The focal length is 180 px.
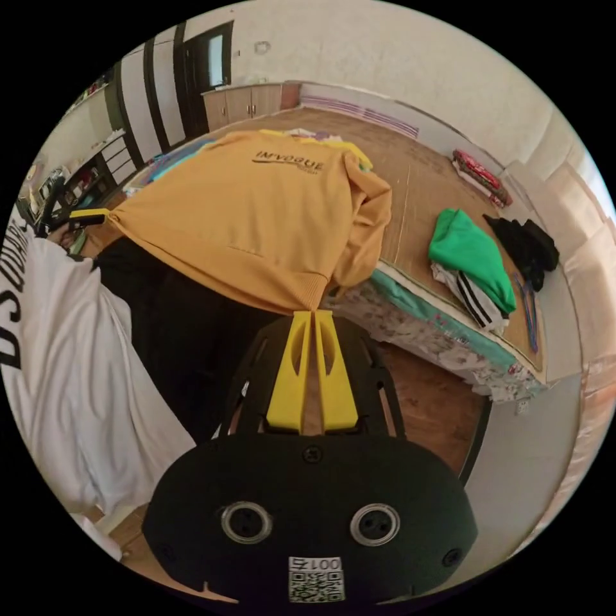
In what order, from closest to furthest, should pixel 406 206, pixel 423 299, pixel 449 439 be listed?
pixel 423 299 < pixel 406 206 < pixel 449 439

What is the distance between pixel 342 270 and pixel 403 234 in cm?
24.0

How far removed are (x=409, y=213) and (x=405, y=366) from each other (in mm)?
723

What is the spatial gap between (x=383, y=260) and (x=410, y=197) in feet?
1.359

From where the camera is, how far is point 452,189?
0.708m

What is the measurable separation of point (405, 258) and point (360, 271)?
0.139m

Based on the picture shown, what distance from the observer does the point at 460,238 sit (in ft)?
1.199

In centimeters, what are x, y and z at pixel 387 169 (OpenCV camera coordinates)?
(35.8, -66.4, 63.0)

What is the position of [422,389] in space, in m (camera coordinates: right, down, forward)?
(0.603, 0.409, 0.810)

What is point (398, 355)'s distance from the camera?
0.859 meters

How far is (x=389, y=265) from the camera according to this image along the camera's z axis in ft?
1.279

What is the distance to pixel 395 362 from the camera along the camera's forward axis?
0.847 metres

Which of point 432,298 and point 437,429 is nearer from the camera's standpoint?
point 432,298

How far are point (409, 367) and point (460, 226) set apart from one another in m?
0.714

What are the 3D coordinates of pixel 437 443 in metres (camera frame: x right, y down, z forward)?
(0.721, 0.734, 0.703)

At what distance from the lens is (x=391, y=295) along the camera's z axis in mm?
404

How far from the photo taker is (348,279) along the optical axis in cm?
39.2

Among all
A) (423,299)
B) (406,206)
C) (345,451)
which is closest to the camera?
(345,451)

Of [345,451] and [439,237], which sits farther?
[439,237]

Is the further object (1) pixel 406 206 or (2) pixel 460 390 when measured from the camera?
(2) pixel 460 390

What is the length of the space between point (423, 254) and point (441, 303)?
147 mm

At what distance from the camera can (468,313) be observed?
0.386 m

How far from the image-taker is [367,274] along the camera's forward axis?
388 millimetres
